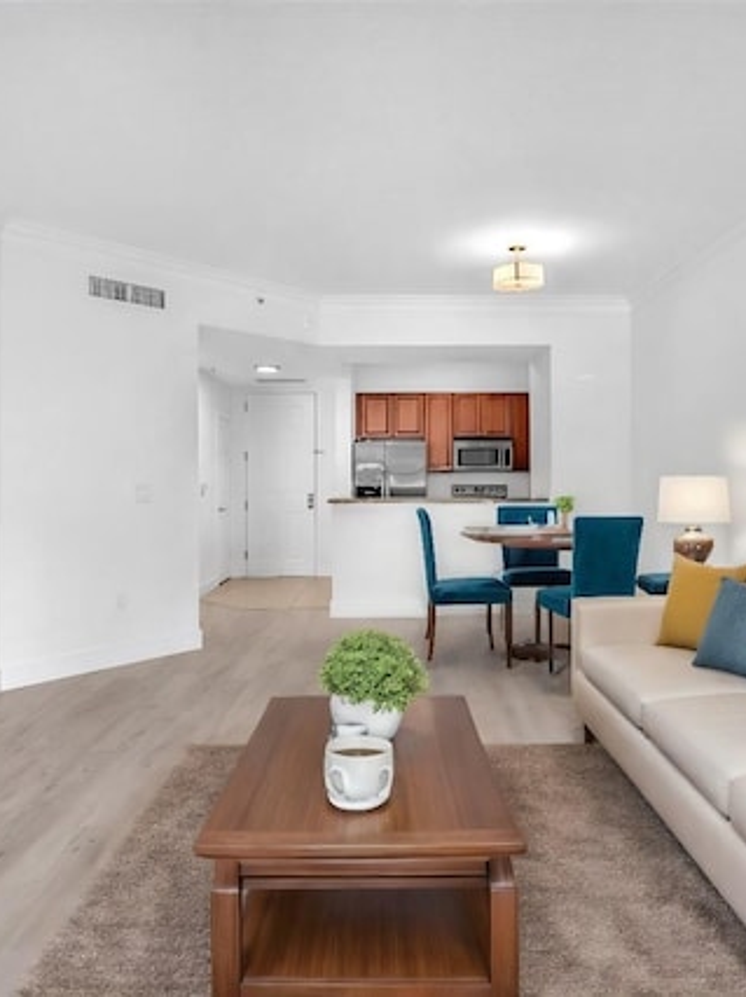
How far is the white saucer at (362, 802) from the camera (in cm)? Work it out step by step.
Opposite edges: (327, 799), (390, 797)
Actual size ≈ 14.5 cm
Size in pixels = √((390 - 327)² + (799 - 797)²) = 63 px
Focal length ≈ 770 px
Distance from the camera = focal length × actual size / size in pixels = 770 × 14.5 / 63 = 177.2 cm
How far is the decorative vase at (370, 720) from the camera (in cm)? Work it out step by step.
Opposite edges: (329, 708), (402, 722)
Actual size ≈ 20.2 cm
Size in pixels = √((402 - 329)² + (722 - 708)²) = 74 px
Distance from the camera = focal length × actual size / size in pixels = 770 × 20.2 / 74 = 210.2 cm
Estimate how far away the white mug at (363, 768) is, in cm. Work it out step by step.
Opposite edges: (359, 734), (359, 812)
Actual size ≈ 17.6 cm
Size in pixels = 812 - 734 = 78 px
Distance from the camera = focal length × actual size / size in pixels = 770 × 17.6 / 78 = 173.7 cm
